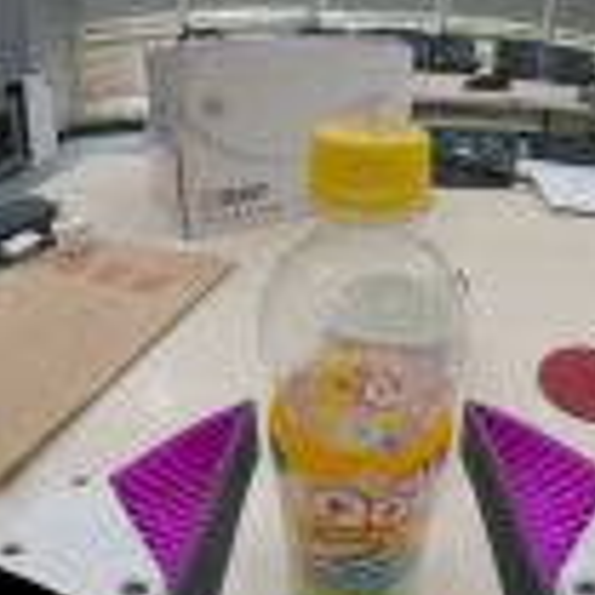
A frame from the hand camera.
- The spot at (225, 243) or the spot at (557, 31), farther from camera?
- The spot at (557, 31).
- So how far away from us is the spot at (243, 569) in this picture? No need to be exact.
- 9 inches.
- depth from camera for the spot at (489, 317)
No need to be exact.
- 17 inches.
